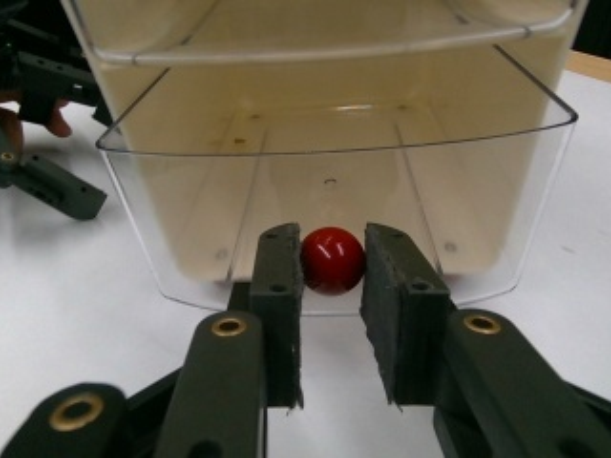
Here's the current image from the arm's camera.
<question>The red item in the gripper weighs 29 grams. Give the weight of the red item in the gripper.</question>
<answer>29 grams</answer>
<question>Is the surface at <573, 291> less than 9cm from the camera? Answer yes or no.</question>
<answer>No.</answer>
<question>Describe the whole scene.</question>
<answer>A black gripper holds a shiny red ball between its two jaws, in front of a clear plastic bin with tiers and a cream-coloured interior. The bin stands on a white surface. Part of another black mechanical device and some fingers can be seen at the left edge.</answer>
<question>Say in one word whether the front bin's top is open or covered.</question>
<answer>Open</answer>
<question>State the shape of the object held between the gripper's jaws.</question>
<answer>Round, like a ball</answer>
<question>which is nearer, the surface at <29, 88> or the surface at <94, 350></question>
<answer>Depth-wise, of the surface at <29, 88> and the surface at <94, 350>, the nearer is the surface at <94, 350>.</answer>
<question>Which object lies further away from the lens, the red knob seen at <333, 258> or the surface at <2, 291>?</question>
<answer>Checking the red knob seen at <333, 258> against the surface at <2, 291>, the farther from the camera turns out to be the surface at <2, 291>.</answer>
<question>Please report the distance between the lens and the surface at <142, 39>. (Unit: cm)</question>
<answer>The distance between the lens and the surface at <142, 39> is 11.4cm.</answer>
